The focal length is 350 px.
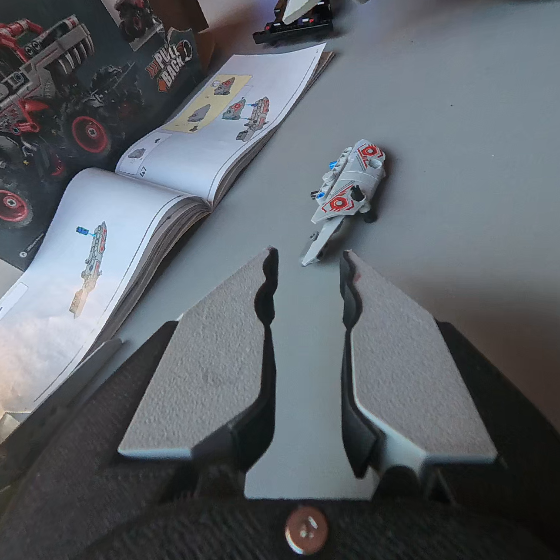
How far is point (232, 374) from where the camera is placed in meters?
0.08

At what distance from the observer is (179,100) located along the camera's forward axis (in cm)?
37.5

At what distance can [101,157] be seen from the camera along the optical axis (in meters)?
0.33

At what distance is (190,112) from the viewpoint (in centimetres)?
35.6

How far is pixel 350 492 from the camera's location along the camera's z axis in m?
0.14

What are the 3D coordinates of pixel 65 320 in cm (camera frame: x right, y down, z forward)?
(-14.1, 2.7, 24.8)

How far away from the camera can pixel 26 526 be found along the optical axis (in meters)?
0.06

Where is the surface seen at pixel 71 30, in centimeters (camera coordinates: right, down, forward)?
(-15.5, -18.9, 28.4)

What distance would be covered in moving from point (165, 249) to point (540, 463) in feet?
0.76

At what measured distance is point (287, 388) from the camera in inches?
6.88

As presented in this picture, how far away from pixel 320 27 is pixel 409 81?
0.12 m

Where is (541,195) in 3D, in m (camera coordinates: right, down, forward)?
(0.143, -0.046, 0.178)

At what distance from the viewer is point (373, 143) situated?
246 mm

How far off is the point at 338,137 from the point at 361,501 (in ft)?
0.84

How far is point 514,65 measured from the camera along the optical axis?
0.24 metres
